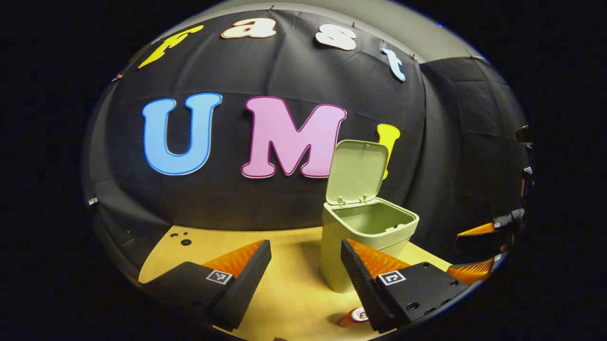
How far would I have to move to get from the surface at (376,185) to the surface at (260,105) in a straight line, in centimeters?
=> 45.8cm
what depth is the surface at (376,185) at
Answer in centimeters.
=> 43.2cm
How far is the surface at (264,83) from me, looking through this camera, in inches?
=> 15.6in
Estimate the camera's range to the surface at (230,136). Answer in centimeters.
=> 41.4cm
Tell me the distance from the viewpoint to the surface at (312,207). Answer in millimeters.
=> 612mm
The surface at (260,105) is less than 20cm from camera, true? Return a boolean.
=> False
